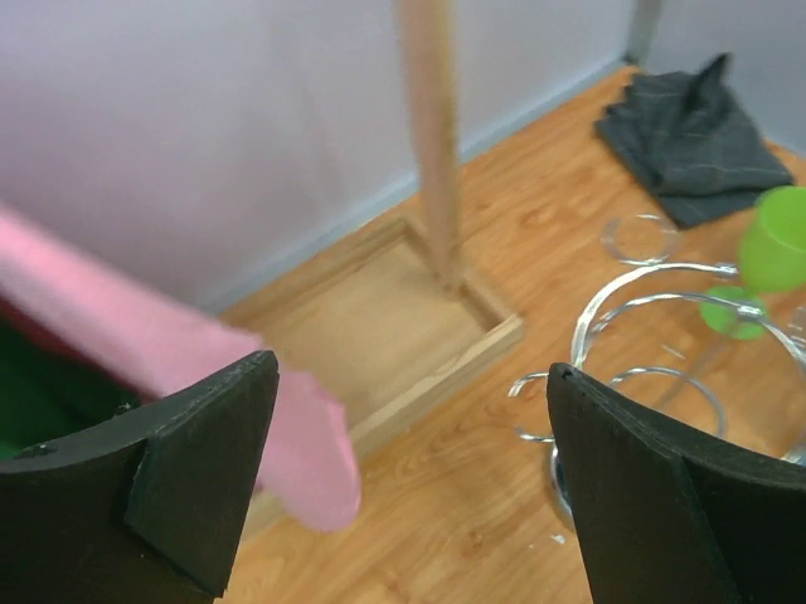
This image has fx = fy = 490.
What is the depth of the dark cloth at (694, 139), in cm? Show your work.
True size: about 17.8 cm
Edges: (632, 172), (745, 113)
Size in the image = sqrt((745 - 632)^2 + (172 - 113)^2) = 127 px
Depth = focal length * true size / size in the image = 490 * 17.8 / 127 = 68.7 cm
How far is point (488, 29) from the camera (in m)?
0.667
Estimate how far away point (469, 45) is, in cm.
66.8
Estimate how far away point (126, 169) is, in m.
0.511
